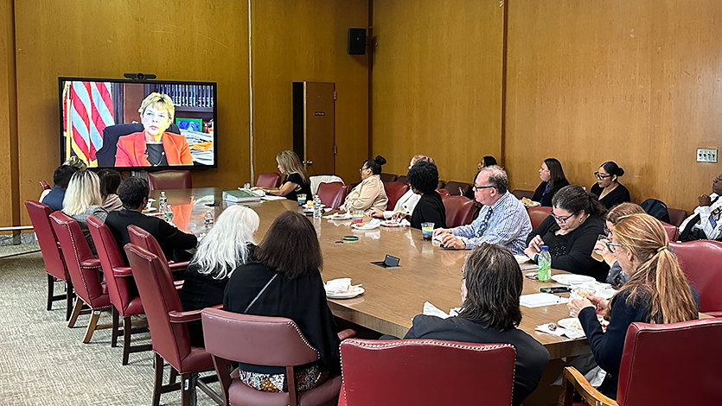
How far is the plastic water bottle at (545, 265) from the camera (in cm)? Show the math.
Opposite edges: (544, 245), (544, 282)
Actual span ~ 19.3 cm
Apparent span = 282 - 245 = 37 px
Focal length ~ 700 px
Depth = focal length * actual span / apparent span = 700 * 19.3 / 37 = 365.1 cm
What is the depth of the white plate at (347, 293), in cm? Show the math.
Opposite edges: (326, 295), (364, 290)
Actual span ~ 18.7 cm
Apparent span = sqrt((364 - 326)**2 + (295 - 290)**2) = 38 px
Depth = focal length * actual span / apparent span = 700 * 18.7 / 38 = 344.5 cm
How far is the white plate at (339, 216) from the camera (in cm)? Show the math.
Opposite edges: (324, 216), (352, 216)
Actual span ~ 24.4 cm
Apparent span = 352 - 324 = 28 px
Depth = focal length * actual span / apparent span = 700 * 24.4 / 28 = 610.0 cm
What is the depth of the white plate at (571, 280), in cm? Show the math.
Opposite edges: (552, 279), (595, 279)
Actual span ~ 22.8 cm
Apparent span = 595 - 552 = 43 px
Depth = focal length * actual span / apparent span = 700 * 22.8 / 43 = 371.2 cm
